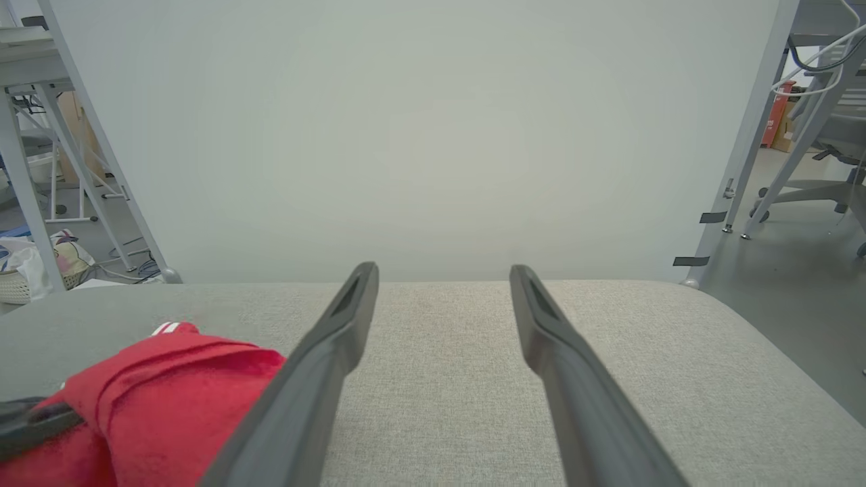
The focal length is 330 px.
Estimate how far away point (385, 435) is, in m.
0.267
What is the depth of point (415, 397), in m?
0.299
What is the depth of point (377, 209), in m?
0.654
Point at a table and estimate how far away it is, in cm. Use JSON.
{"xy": [440, 379], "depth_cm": 31.6}
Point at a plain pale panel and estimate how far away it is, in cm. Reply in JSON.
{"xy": [433, 136], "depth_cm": 57.4}
